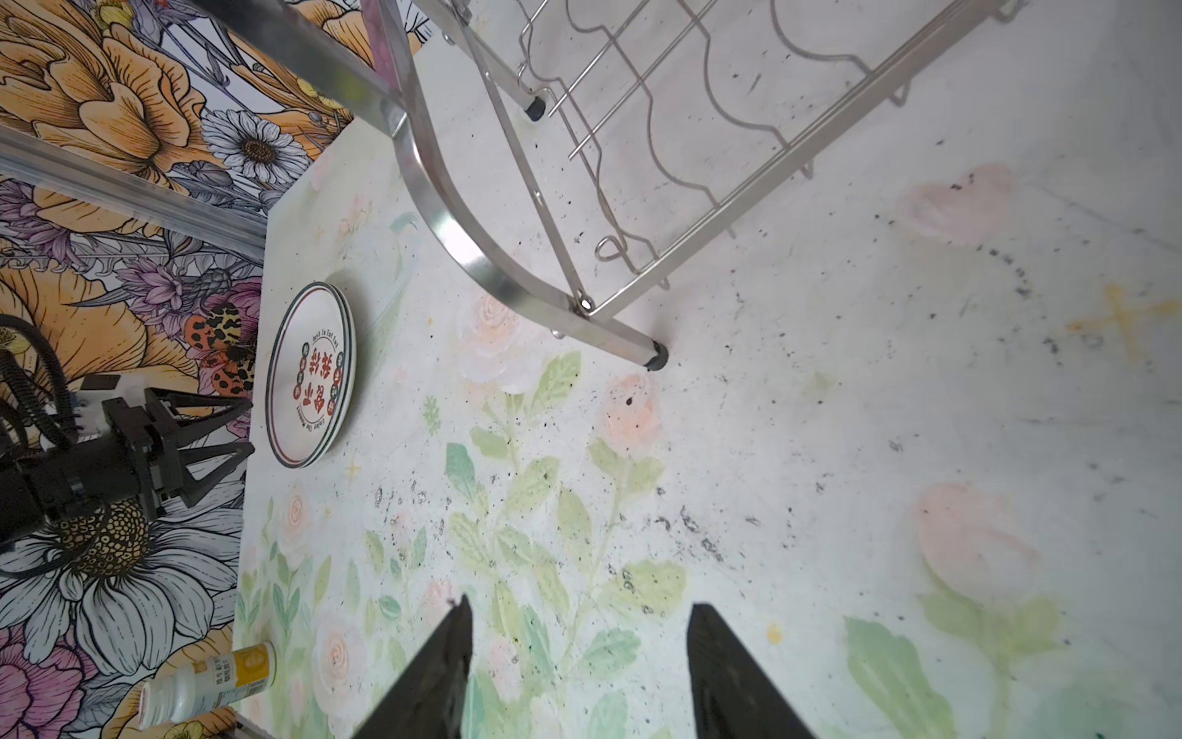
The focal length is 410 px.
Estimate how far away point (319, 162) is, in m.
0.596
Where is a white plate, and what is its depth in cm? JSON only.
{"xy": [311, 377], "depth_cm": 49.8}
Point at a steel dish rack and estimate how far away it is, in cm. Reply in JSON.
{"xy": [639, 128], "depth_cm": 27.6}
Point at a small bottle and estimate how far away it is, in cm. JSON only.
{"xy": [205, 684], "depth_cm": 43.6}
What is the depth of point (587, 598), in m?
0.259
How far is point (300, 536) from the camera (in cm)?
49.1
